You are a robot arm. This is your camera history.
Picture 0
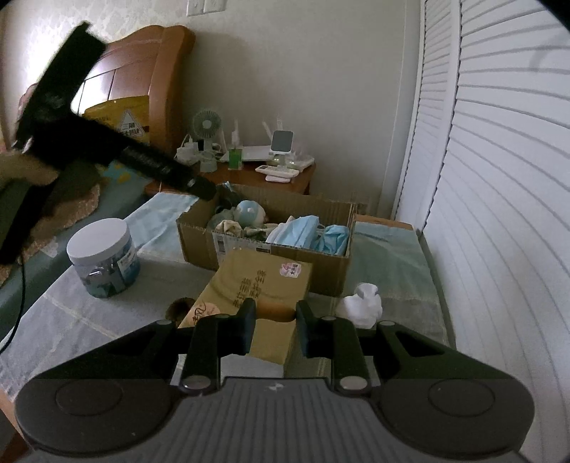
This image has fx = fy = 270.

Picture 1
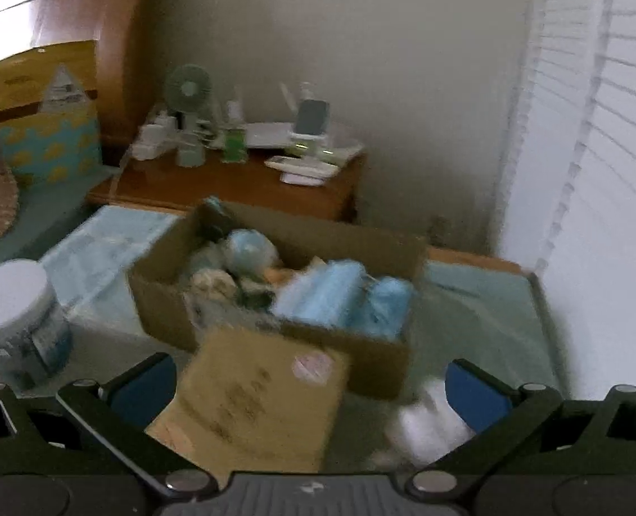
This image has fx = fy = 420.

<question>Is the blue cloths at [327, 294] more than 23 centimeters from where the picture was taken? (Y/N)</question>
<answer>Y.</answer>
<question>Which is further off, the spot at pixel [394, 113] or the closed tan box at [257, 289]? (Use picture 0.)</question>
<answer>The spot at pixel [394, 113].</answer>
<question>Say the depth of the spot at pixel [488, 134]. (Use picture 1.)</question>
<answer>Roughly 87.5 centimeters.</answer>
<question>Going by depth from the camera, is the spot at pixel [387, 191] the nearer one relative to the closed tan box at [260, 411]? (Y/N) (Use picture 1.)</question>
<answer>N.</answer>
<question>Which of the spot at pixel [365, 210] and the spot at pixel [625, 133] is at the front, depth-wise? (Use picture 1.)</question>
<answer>The spot at pixel [625, 133].</answer>
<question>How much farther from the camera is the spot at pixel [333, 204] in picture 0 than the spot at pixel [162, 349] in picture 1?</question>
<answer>6.1 centimeters.</answer>
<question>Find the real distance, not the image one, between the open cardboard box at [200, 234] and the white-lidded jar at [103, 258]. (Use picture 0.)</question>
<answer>Roughly 12.9 centimeters.</answer>
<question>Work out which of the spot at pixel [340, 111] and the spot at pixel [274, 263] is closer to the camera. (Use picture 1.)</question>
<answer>The spot at pixel [274, 263].</answer>
